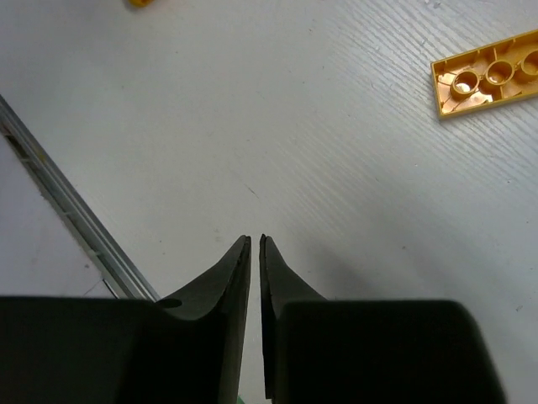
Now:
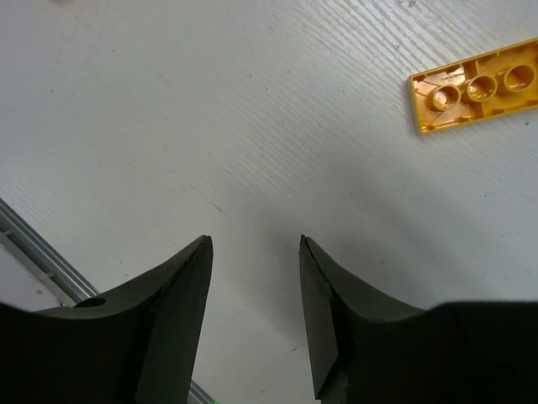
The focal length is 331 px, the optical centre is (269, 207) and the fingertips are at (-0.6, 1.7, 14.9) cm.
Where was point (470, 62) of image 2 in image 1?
[488, 49]
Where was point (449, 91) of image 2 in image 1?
[468, 77]
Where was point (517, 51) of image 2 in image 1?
[533, 39]
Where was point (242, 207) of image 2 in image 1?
[273, 190]
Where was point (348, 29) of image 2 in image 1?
[378, 29]
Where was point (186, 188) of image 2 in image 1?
[225, 172]
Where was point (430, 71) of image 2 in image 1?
[450, 58]
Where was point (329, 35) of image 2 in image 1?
[361, 35]
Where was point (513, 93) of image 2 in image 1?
[530, 77]
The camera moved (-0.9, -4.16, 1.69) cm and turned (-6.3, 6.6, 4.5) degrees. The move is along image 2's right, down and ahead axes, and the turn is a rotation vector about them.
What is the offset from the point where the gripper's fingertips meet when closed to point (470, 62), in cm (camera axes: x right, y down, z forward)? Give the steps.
Same point in image 1: (488, 49)
Lens distortion: small
Without the rotation = (488, 49) rotated by (6.3, -6.6, -4.5) degrees = (434, -2)
Parallax in y = -2 - 62 = -64 px
Pixels from centre = -2 - 207 = -209 px
Depth = (focal length · move down - pixels from centre · move ahead) / parallax = (331 · (-4.16) - (-209) · 1.69) / (-64) = (-1376.96 - (-353.21)) / (-64) = -1023.75 / (-64) = 16.0 cm
Right of the camera ≈ 9.9 cm
Down from the camera ≈ -7.2 cm
Offset = (right, down, depth) - fingertips = (9.9, -7.2, 16.0) - (-0.6, 1.7, 14.9) = (10.5, -8.9, 1.1) cm
If I closed now, would that point be between the fingertips? no
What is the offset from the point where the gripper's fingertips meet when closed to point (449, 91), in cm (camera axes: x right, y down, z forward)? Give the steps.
Same point in image 1: (468, 77)
Lens distortion: small
Without the rotation = (468, 77) rotated by (6.3, -6.6, -4.5) degrees = (416, 28)
Parallax in y = 28 - 91 = -63 px
Pixels from centre = 28 - 207 = -179 px
Depth = (focal length · move down - pixels from centre · move ahead) / parallax = (331 · (-4.16) - (-179) · 1.69) / (-63) = (-1376.96 - (-302.51)) / (-63) = -1074.45 / (-63) = 17.1 cm
Right of the camera = (x - centre x) · depth / focal length = (449 - 269) · 17.1 / 331 = 9.3 cm
Down from the camera = (y - centre y) · depth / focal length = (91 - 207) · 17.1 / 331 = -6.0 cm
Offset = (right, down, depth) - fingertips = (9.3, -6.0, 17.1) - (-0.6, 1.7, 14.9) = (9.9, -7.7, 2.2) cm
If I closed now, would that point be between the fingertips? no
